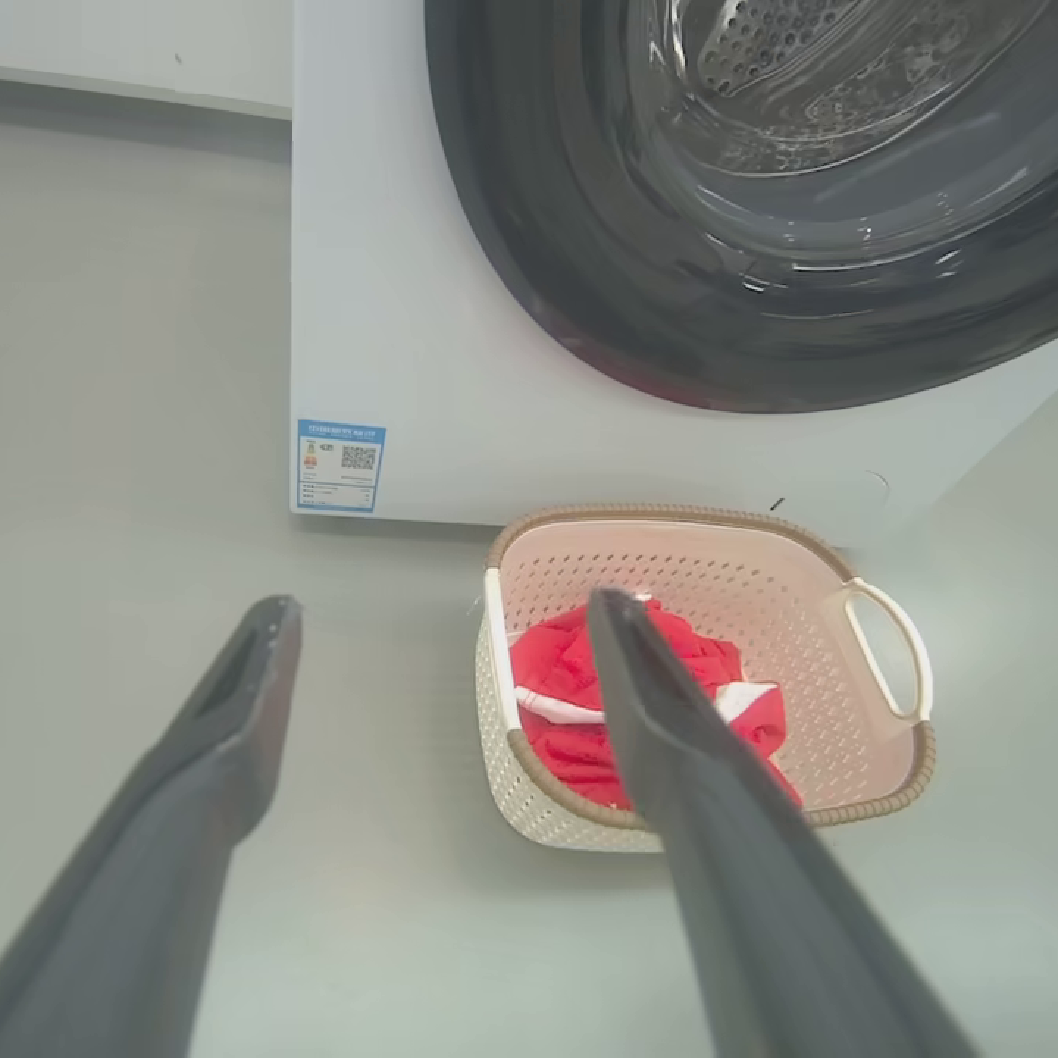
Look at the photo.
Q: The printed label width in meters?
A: about 0.064 m
